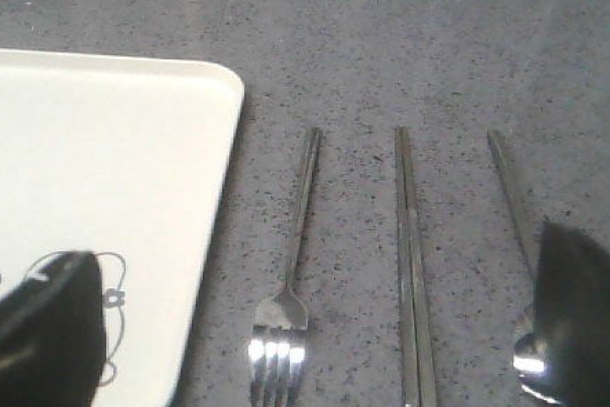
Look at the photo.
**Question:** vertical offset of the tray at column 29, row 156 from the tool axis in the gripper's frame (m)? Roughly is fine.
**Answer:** down: 0.09 m

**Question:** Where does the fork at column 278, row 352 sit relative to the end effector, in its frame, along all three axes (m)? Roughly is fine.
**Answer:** left: 0.02 m / down: 0.14 m / forward: 0.15 m

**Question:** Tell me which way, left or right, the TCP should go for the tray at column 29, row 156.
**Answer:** left

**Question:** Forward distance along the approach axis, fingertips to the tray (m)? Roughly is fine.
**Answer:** 0.26 m

